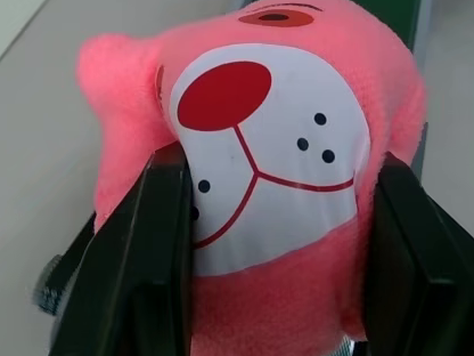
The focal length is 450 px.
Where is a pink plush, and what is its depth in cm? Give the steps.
Pixel: (287, 94)
Endpoints: (211, 19), (329, 353)
Size in the image = √((329 − 211)² + (353 − 19)²) = 354 px
Physical size ≈ 6.8 cm
Depth = focal length × physical size ÷ size in the image = 450 × 6.8 ÷ 354 = 8.6 cm
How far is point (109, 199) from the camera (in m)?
0.11
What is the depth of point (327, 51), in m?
0.08
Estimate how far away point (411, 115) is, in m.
0.10
